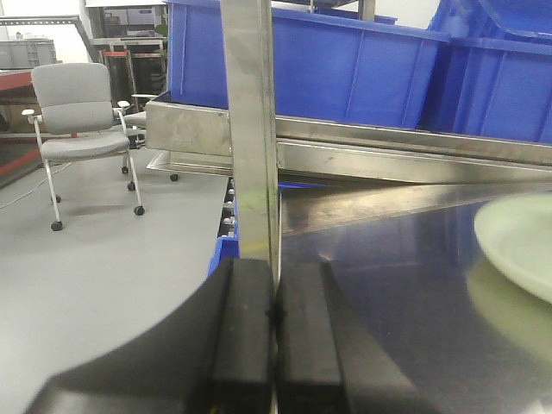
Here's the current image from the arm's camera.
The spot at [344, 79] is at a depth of 713 mm.
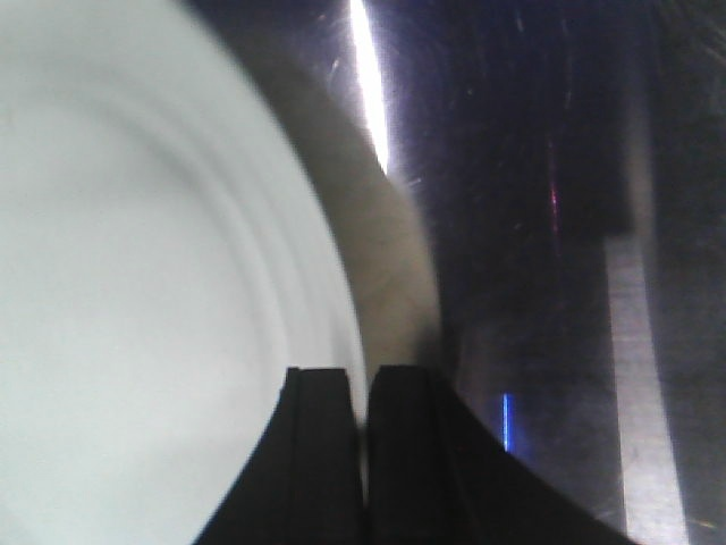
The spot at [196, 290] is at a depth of 151 mm.
